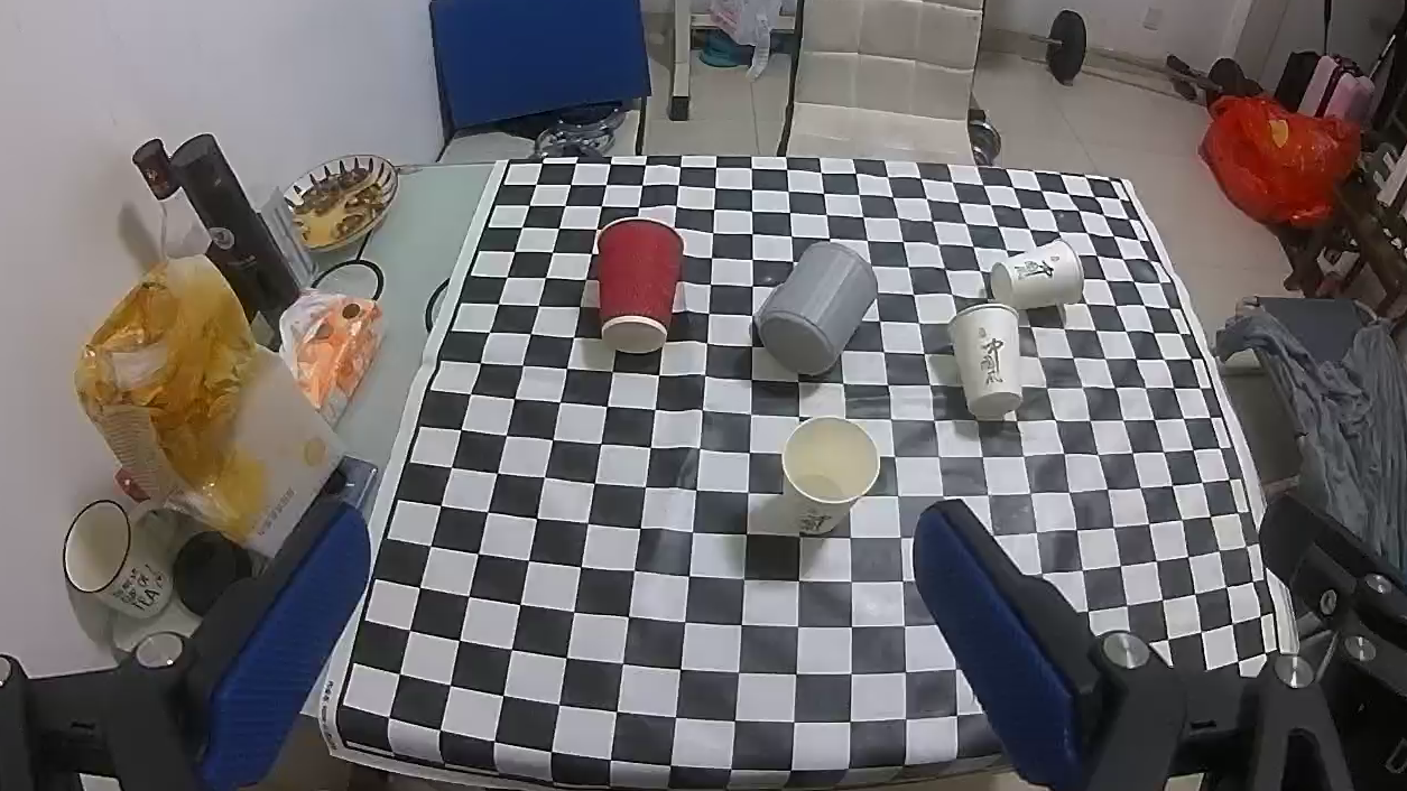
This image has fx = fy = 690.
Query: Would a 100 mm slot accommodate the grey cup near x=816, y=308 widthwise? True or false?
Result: true
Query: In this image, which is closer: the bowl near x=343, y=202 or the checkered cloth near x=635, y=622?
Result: Should be the checkered cloth.
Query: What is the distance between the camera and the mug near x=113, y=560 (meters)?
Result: The mug near x=113, y=560 sits about 0.468 m away.
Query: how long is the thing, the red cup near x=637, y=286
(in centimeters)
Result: It measures roughly 13.2 cm.
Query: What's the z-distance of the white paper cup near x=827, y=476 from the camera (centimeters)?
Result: 49.2 cm or so.
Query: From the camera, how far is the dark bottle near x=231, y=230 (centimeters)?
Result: The camera is 58.8 cm from the dark bottle near x=231, y=230.
